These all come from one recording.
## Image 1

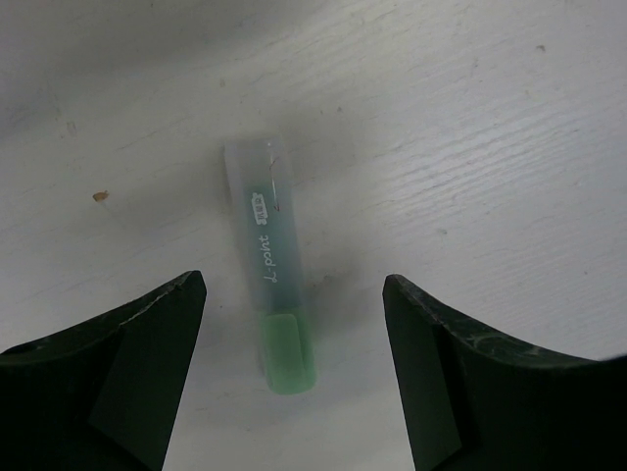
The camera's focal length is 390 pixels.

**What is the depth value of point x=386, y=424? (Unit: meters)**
around 0.201 meters

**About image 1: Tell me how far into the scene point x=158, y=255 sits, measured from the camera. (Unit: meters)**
around 0.172 meters

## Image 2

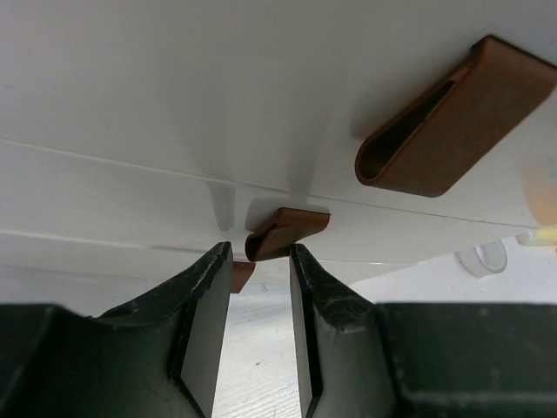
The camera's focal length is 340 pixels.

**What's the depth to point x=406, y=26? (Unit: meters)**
around 0.053 meters

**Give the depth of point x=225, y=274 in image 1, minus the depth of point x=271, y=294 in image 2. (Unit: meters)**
-0.081 meters

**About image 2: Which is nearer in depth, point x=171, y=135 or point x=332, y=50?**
point x=332, y=50

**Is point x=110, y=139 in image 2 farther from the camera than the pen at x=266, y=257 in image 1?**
no

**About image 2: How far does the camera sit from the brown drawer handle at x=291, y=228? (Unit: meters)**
around 0.124 meters

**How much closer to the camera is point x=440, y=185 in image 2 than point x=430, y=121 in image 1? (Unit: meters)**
0.075 meters

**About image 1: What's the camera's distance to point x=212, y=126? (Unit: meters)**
around 0.154 meters

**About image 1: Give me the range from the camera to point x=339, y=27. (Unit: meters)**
around 0.143 meters

